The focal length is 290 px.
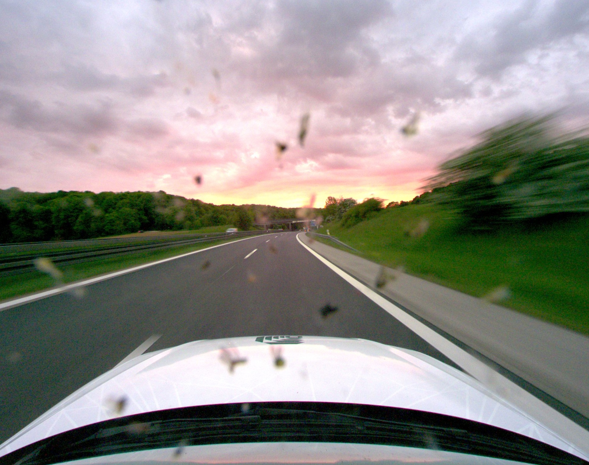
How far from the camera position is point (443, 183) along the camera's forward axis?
14.3 m

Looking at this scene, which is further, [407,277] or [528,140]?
[528,140]

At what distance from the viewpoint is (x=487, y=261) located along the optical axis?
9.66 meters

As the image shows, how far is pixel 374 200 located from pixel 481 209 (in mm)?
28915

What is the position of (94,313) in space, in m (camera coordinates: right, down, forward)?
(-3.68, 1.47, 5.06)

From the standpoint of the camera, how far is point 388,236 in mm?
21707

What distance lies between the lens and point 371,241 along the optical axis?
22390 mm

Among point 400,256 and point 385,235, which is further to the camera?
point 385,235

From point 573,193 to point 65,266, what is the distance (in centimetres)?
1674

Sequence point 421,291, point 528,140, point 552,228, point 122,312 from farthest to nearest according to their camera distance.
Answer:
point 528,140, point 552,228, point 421,291, point 122,312

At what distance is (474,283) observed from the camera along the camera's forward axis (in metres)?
7.04

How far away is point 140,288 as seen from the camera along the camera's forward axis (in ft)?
23.9

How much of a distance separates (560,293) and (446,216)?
48.5 feet

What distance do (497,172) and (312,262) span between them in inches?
325

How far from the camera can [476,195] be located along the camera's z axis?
1388 centimetres

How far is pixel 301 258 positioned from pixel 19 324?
11.2 meters

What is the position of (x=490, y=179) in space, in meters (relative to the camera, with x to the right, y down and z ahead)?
(8.12, -2.20, 12.60)

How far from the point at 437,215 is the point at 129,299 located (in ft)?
66.4

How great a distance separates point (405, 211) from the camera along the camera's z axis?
2998 cm

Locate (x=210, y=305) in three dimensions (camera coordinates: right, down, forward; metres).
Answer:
(-1.75, 1.47, 5.81)

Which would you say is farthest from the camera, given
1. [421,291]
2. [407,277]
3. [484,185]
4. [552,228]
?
[484,185]

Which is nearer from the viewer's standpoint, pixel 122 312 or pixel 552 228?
pixel 122 312

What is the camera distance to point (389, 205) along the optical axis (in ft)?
130
